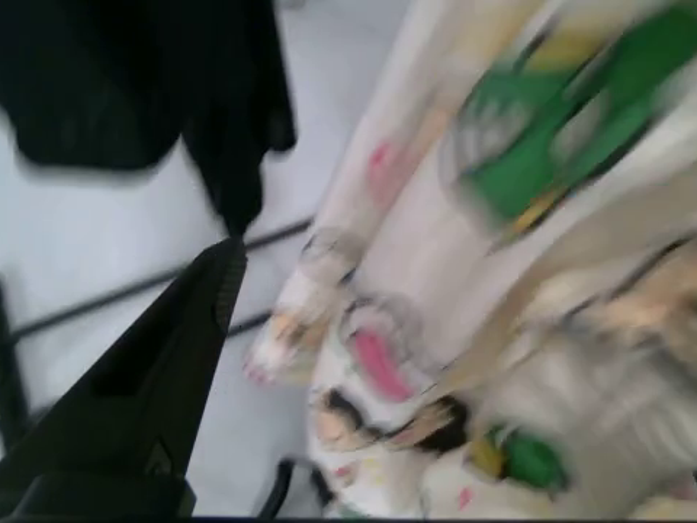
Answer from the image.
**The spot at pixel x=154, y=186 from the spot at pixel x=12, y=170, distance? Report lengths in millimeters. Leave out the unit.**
264

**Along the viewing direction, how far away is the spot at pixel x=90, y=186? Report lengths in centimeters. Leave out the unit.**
94.9

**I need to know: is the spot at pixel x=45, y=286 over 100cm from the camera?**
No

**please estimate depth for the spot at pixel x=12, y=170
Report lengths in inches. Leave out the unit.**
37.4

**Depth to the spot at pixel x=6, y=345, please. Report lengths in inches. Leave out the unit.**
30.7

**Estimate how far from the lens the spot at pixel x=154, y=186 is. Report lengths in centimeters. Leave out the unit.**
95.2

